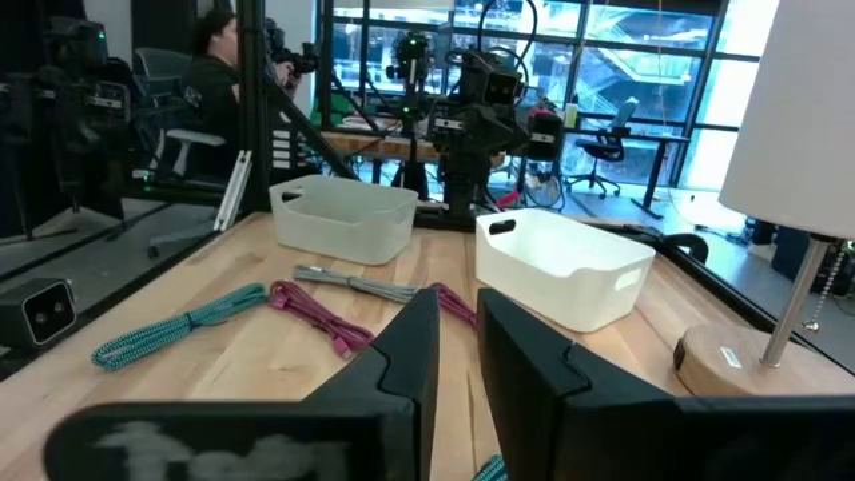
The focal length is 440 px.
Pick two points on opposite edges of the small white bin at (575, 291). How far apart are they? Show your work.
Real size ≈ 20.1 cm
Opposite edges: (477, 241), (637, 297)
Size in the image = sqrt((637 - 477)^2 + (297 - 241)^2) = 170 px
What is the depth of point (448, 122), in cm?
57.7
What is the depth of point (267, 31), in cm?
70.1
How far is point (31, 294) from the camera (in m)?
0.346
